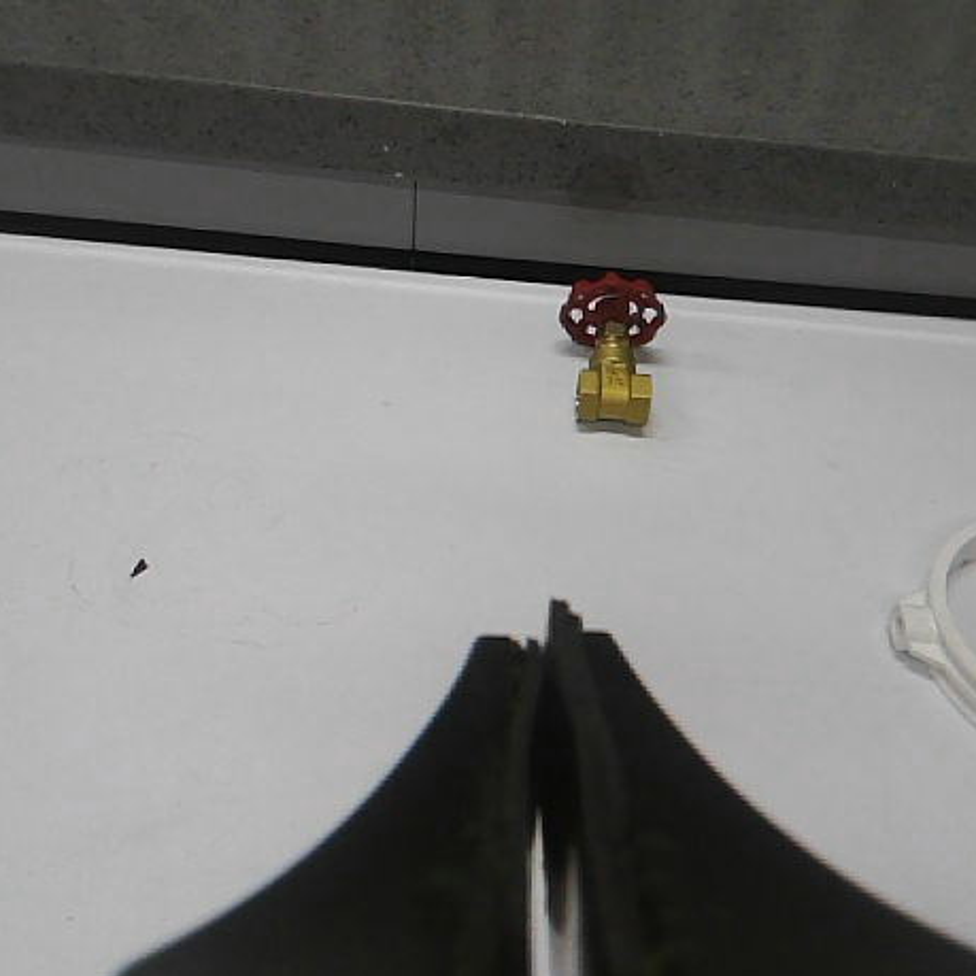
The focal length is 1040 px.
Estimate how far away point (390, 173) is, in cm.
54.0
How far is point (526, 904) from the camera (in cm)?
7.1
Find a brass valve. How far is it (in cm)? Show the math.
Location: (611, 313)
Edge pixels: (604, 419), (616, 275)
Span in pixels = √((616 − 604)² + (419 − 275)²) = 144 px
True span ≈ 7.1 cm
Depth = focal length × true span / span in pixels = 1040 × 7.1 / 144 = 51.3 cm
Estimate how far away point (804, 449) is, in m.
0.495
